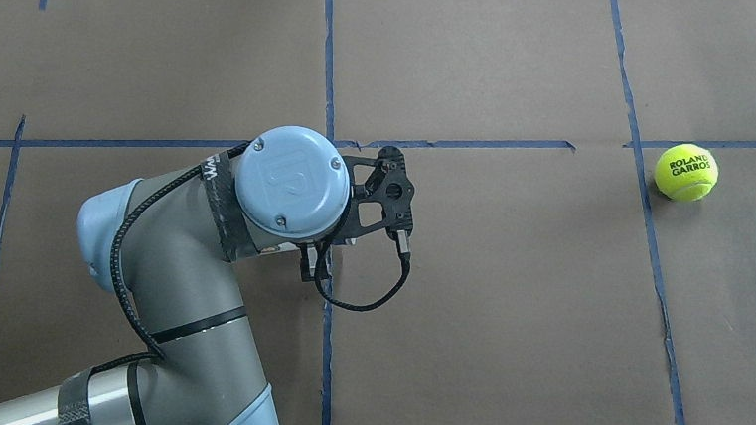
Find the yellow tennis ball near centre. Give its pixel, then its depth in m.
(682, 172), 0.822 m
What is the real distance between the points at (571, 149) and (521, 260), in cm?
17.1
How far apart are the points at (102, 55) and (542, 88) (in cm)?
59.5
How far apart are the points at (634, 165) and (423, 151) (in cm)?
27.1
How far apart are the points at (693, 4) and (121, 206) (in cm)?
86.5
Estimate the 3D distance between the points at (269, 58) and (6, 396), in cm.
52.9
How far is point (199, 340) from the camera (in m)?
0.481
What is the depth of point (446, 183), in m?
0.882
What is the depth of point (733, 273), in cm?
83.9
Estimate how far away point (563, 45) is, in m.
0.950
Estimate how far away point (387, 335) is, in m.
0.810
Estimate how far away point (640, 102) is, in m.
0.925
